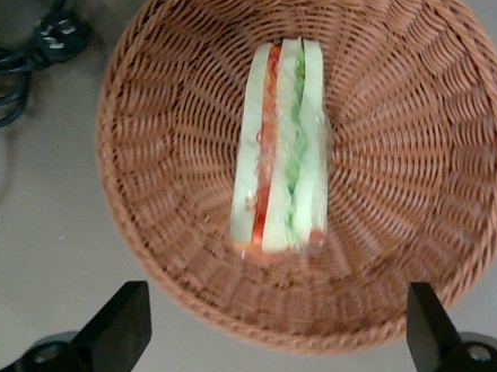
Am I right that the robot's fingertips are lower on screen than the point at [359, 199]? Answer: Yes.
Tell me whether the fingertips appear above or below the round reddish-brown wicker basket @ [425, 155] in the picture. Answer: Below.
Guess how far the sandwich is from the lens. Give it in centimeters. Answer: ~28.8 centimeters.
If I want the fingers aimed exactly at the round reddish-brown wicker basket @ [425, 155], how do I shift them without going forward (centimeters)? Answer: 9.6 centimeters right, then 1.9 centimeters up.
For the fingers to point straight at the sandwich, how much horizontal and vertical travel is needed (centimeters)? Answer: 1.0 centimeters left, then 2.8 centimeters up.
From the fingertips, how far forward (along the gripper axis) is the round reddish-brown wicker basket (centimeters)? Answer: ~17.0 centimeters.
